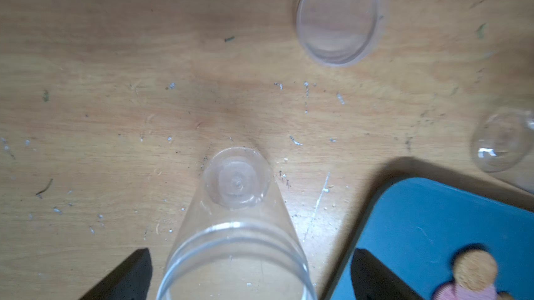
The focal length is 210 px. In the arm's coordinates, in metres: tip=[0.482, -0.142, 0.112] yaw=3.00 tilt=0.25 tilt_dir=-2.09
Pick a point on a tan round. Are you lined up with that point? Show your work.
Tan round: pixel (475, 266)
Going straight down, the gripper lands at: (247, 260)
Offset right in the picture ≈ 0.251 m
Offset up in the picture ≈ -0.102 m
Picture right, in the arm's axes = (cos(yaw), sin(yaw)) = (cos(3.00), sin(3.00)) = (-0.990, 0.141)
Picture up, in the arm's axes = (-sin(yaw), cos(yaw)) = (-0.141, -0.990)
Move = offset right · picture right + offset up · picture up = 0.251 · (-0.990, 0.141) + (-0.102) · (-0.141, -0.990) = (-0.234, 0.136) m
New position = tip + move = (0.482, -0.142) + (-0.234, 0.136) = (0.248, -0.006) m
Length of the move = √((-0.234)² + 0.136²) = 0.271 m
Lined up (within 0.02 m)? 0.271 ≥ 0.02, so no
